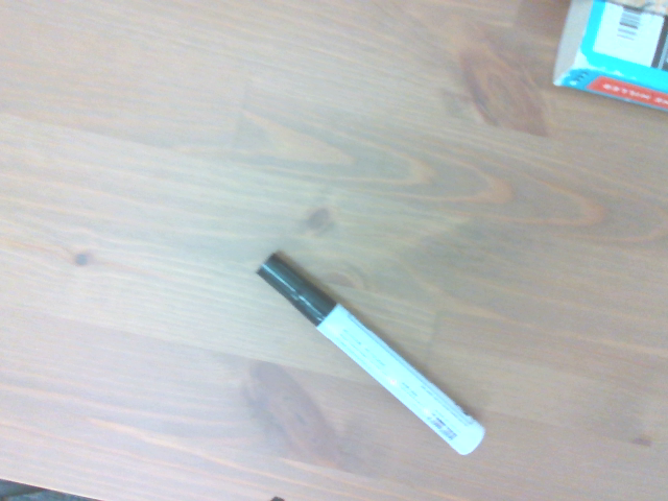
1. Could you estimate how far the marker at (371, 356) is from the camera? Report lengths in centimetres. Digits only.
28.8
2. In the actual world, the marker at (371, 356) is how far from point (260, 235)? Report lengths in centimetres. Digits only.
7.7
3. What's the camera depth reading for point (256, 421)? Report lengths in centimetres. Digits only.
30.6
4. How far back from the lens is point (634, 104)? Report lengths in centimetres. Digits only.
29.7
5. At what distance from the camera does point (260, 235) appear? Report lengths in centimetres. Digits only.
30.0
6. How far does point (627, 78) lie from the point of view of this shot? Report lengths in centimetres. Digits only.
26.6
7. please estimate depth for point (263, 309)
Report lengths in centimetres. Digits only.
30.2
